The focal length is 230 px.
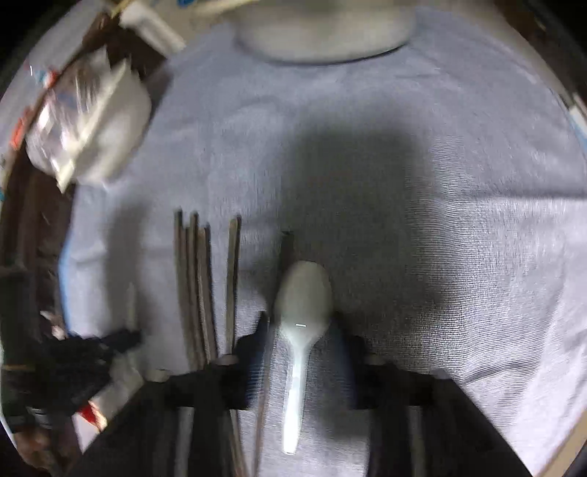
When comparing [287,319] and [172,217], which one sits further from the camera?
[172,217]

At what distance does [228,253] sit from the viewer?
146 mm

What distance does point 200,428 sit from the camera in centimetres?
4.8

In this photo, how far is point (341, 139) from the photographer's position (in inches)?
5.06

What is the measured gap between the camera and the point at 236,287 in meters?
0.14

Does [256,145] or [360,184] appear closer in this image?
[360,184]

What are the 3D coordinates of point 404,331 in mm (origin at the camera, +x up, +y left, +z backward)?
(-40, -59, -110)

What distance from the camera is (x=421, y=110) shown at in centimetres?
11.2

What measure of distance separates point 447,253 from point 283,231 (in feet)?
0.32

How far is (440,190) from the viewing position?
0.355 feet

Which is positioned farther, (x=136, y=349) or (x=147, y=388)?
(x=136, y=349)

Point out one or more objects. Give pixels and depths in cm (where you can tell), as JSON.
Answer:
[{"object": "white bowl", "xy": [110, 121]}, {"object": "cloth", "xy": [441, 219], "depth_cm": 10.8}, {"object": "chopsticks", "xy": [201, 286], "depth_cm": 15.2}]

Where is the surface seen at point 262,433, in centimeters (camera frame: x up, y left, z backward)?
(-13.1, 2.6, -13.1)

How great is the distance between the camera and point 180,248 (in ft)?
0.53

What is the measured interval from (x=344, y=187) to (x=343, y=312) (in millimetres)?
72

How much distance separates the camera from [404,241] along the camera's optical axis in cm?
11.4

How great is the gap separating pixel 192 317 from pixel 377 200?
5.90 inches

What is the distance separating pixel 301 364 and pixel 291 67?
0.23 metres
